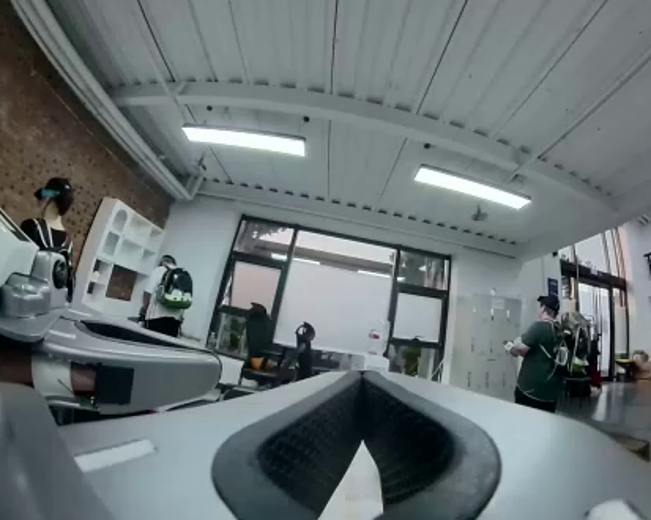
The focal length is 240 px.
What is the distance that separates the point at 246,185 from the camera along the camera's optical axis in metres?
3.581

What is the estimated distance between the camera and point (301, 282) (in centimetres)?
366.0

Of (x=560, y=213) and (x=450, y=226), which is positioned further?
(x=450, y=226)

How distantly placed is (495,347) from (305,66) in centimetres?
379.9

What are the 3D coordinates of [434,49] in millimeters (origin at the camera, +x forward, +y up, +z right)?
(1142, 1396, 663)

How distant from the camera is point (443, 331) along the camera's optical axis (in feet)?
11.057

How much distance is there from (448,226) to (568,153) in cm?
209.4

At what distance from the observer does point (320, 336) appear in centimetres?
344.8

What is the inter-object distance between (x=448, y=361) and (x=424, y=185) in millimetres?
2559

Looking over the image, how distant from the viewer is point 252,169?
3.122m

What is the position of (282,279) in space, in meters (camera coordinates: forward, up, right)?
(3.648, -0.300, -0.649)

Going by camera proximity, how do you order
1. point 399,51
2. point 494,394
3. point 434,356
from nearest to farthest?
point 399,51 < point 494,394 < point 434,356

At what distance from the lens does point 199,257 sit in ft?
11.326

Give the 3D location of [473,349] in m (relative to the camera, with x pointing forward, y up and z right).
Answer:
(2.633, -1.190, 1.889)

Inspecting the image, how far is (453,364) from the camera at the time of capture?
289.1 cm

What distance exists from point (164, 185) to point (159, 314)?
204.1 centimetres

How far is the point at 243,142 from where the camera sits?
203.2 cm

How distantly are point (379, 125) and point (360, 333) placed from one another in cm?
279.4

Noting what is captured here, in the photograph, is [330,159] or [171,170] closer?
[330,159]

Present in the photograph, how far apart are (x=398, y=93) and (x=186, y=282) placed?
258.9 centimetres

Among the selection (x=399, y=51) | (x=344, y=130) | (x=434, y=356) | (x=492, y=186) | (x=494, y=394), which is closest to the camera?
(x=399, y=51)

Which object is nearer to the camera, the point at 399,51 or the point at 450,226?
the point at 399,51

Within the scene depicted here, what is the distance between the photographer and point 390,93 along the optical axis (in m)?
1.584
